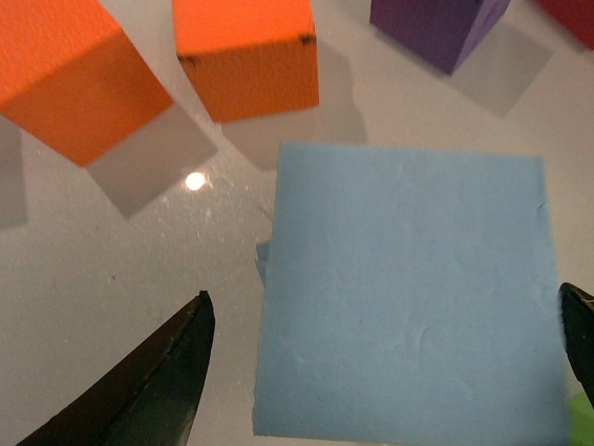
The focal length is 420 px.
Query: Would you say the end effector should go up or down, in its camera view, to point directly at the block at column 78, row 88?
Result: Up.
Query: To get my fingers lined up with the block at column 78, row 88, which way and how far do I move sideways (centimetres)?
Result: Left by 11.8 cm.
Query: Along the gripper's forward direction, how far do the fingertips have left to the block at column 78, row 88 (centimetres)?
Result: 10.0 cm.
